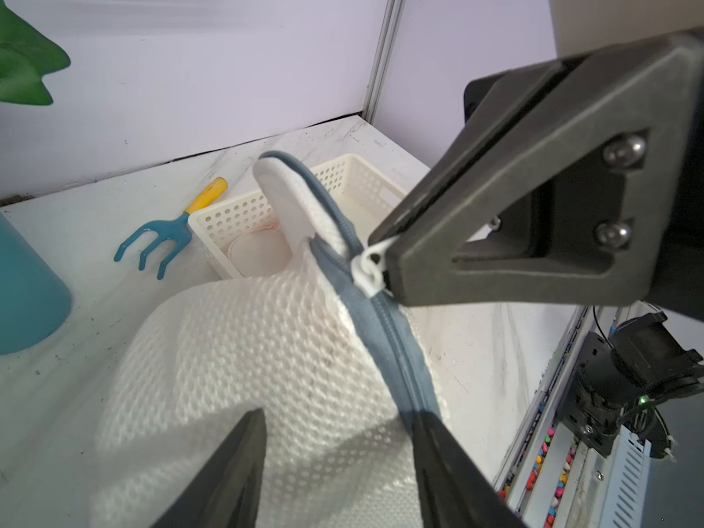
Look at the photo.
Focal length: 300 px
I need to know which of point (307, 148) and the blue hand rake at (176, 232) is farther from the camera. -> I think point (307, 148).
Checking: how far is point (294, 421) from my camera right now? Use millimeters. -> Point (294, 421) sits about 90mm away.
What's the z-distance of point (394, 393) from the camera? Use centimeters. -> It's roughly 8.5cm from the lens.
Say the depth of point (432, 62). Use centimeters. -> It's about 73.4cm away.
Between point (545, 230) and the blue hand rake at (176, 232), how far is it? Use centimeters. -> Looks like 48.7cm.
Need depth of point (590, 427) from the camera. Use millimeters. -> The camera is 425mm from point (590, 427).
